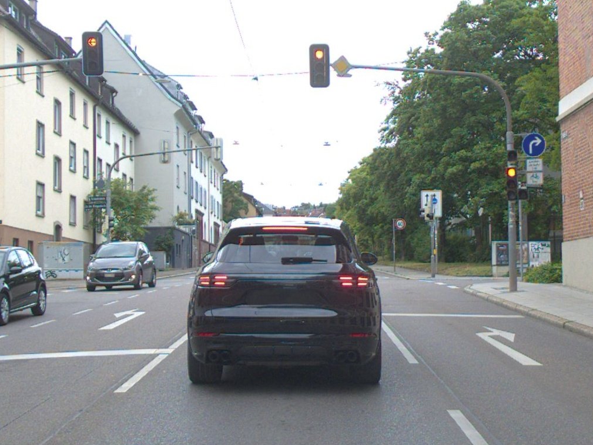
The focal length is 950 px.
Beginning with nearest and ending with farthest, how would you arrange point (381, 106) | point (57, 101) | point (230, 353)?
1. point (230, 353)
2. point (57, 101)
3. point (381, 106)

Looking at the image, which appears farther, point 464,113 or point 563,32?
point 464,113

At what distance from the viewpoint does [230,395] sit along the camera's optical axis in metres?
9.15

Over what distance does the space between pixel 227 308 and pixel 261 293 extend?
357 millimetres

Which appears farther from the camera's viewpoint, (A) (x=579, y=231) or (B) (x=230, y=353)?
(A) (x=579, y=231)

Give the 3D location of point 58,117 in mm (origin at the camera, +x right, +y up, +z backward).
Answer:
(-12850, 5379, -51973)

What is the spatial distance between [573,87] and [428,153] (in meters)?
25.6

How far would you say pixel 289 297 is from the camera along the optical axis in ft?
29.3

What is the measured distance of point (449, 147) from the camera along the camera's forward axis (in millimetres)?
46994

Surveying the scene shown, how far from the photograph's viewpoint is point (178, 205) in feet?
249

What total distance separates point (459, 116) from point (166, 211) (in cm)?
3097

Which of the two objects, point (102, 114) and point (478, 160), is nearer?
point (478, 160)

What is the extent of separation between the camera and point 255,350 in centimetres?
886

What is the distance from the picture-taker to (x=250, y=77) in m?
33.0

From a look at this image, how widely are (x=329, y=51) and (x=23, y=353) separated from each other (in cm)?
1305

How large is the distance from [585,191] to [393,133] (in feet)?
117

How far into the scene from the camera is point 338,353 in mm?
9451

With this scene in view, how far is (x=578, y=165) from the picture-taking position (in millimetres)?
23313

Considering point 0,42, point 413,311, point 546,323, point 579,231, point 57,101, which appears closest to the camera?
point 546,323

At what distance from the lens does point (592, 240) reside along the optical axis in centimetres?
2206

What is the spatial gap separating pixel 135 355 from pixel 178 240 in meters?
62.8

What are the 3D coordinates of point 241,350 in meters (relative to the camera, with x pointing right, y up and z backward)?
(-0.51, -1.14, -8.88)

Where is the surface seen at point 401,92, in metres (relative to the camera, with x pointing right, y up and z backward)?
(5.68, 6.72, -51.34)
